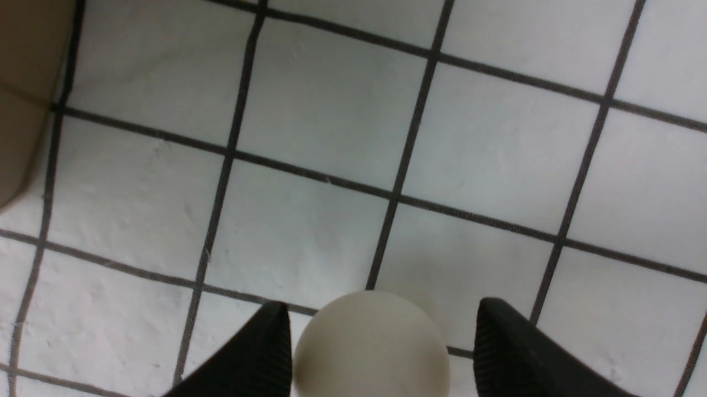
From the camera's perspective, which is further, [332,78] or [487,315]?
[332,78]

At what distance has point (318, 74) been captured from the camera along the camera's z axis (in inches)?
5.49

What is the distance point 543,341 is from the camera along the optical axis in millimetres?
93

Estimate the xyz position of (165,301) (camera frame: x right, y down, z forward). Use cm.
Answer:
(-5.9, 2.8, 14.9)

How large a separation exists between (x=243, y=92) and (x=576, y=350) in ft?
0.40

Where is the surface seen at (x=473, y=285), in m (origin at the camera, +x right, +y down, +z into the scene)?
(0.032, 0.023, 0.147)

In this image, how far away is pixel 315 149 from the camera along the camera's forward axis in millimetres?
142

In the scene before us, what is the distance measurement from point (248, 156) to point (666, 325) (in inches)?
5.16

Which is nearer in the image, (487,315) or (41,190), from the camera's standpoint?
(487,315)

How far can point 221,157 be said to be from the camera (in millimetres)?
143

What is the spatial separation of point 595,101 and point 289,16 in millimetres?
88

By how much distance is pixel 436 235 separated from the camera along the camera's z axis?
0.476ft

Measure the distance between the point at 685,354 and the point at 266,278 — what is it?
12.6 cm

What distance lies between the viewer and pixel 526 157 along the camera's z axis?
0.14m

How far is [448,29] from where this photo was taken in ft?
0.45

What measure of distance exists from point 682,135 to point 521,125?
1.76 inches

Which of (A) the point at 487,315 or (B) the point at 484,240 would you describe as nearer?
(A) the point at 487,315

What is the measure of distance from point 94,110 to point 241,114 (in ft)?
0.14

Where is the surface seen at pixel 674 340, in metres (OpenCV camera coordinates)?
(0.091, 0.039, 0.148)

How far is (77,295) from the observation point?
0.490ft

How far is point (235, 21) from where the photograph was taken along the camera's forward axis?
0.453 feet
